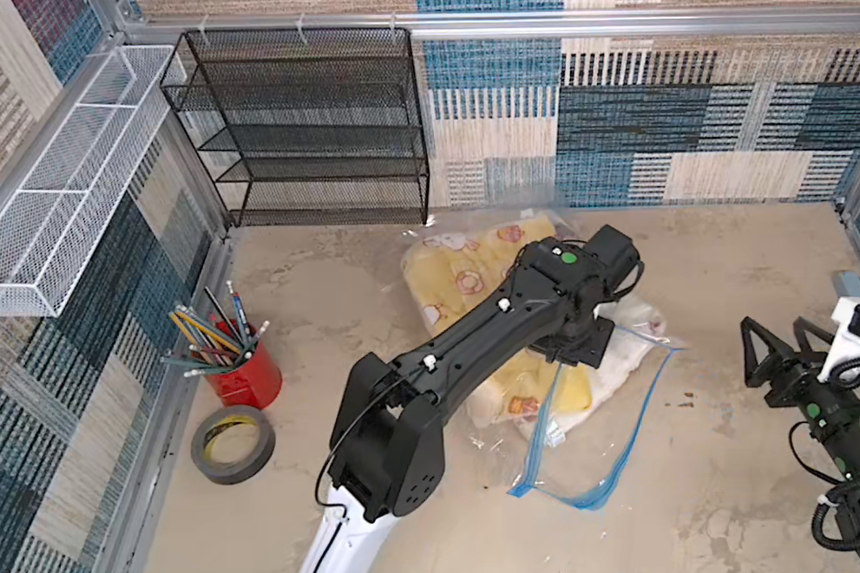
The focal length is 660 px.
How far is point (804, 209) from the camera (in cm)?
125.3
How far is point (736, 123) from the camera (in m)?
1.130
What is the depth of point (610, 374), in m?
0.960
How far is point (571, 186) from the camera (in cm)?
123.0
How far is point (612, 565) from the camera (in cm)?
84.2
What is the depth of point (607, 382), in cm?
95.7
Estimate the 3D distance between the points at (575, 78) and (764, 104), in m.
0.327
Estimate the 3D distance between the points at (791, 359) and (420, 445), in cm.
40.5
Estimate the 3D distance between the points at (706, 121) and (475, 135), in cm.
40.0
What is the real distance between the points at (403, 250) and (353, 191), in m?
0.190
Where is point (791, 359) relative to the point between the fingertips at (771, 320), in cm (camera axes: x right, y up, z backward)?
-1.4, -3.5, 9.1
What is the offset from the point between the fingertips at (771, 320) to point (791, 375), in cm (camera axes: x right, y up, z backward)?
-1.5, -5.2, 9.4
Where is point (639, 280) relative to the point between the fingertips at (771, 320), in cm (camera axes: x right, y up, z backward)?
-15.8, 4.8, 0.7
